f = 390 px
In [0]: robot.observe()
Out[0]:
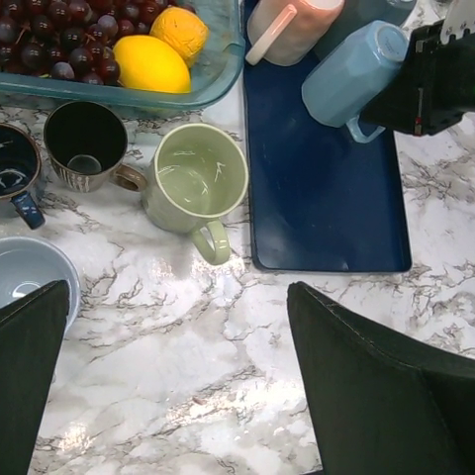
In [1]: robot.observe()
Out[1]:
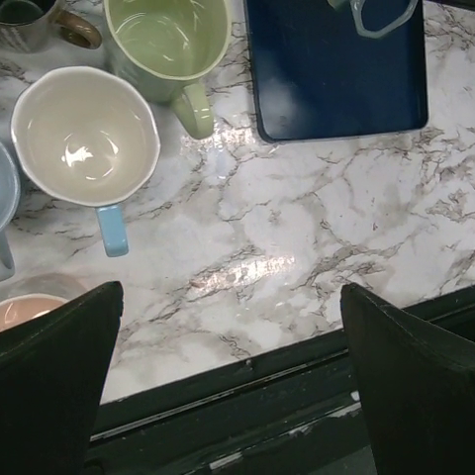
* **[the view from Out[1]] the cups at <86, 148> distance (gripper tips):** 0.229 meters
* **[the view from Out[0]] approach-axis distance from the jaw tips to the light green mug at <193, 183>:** 0.243 meters
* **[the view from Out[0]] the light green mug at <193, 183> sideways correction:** 0.006 meters to the right
